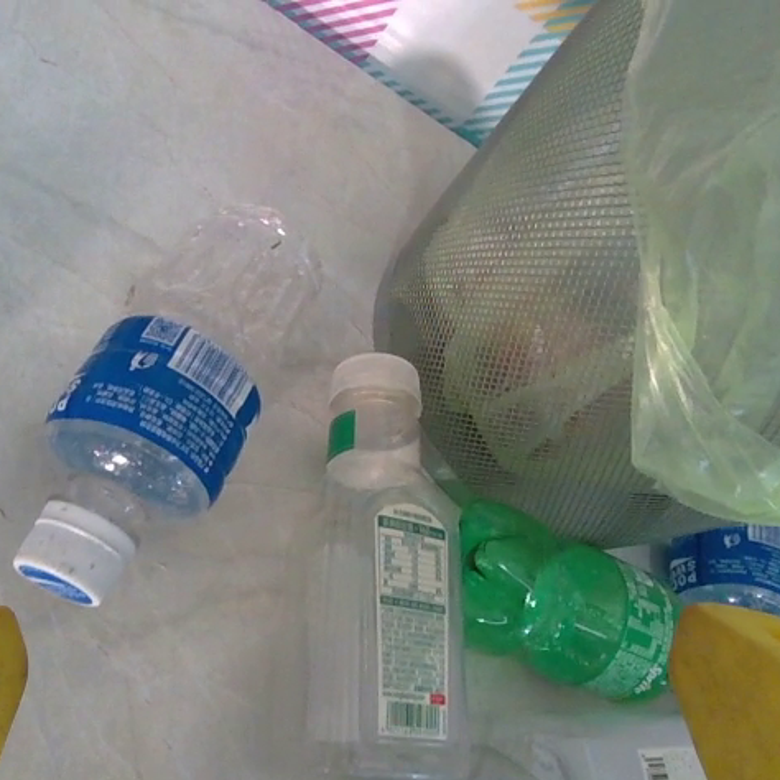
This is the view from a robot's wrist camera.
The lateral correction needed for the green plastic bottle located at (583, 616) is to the right.
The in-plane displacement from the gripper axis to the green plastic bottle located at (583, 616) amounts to 10 centimeters right and 12 centimeters down.
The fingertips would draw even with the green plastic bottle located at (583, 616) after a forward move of 12 centimeters.
